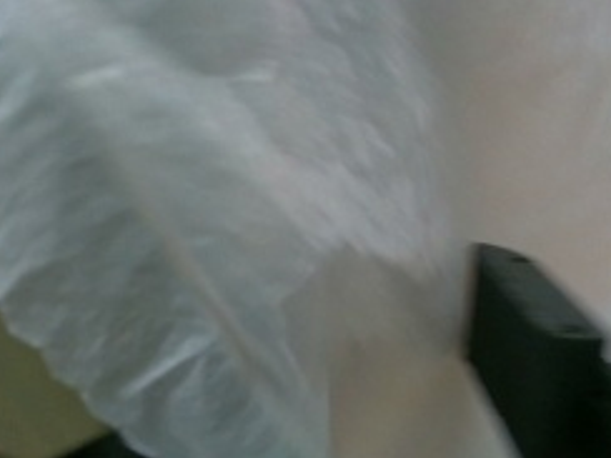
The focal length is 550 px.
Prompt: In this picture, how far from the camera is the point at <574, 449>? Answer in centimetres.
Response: From the viewpoint of this photo, the point at <574, 449> is 7.1cm away.

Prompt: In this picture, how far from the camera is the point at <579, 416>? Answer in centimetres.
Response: From the viewpoint of this photo, the point at <579, 416> is 7.1cm away.

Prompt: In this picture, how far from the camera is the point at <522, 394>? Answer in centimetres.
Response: From the viewpoint of this photo, the point at <522, 394> is 7.6cm away.

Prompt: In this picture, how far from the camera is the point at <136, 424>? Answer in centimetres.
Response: From the viewpoint of this photo, the point at <136, 424> is 6.1cm away.

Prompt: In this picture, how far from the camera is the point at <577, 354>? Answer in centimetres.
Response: From the viewpoint of this photo, the point at <577, 354> is 6.9cm away.

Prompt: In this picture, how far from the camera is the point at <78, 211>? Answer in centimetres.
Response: From the viewpoint of this photo, the point at <78, 211> is 5.9cm away.

